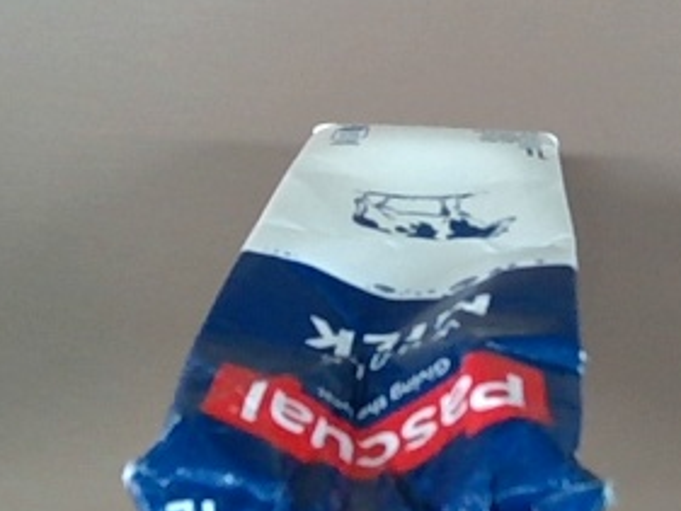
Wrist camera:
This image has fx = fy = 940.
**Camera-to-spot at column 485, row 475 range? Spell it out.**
Twelve centimetres

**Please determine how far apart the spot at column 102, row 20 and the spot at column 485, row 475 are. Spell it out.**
Thirty-one centimetres

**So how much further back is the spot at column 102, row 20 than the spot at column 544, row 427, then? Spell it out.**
Twenty-six centimetres

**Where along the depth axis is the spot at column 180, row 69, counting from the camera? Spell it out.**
Thirty-nine centimetres

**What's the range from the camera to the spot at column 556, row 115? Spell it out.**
Thirty-seven centimetres

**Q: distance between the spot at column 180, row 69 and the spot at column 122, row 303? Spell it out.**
Ten centimetres

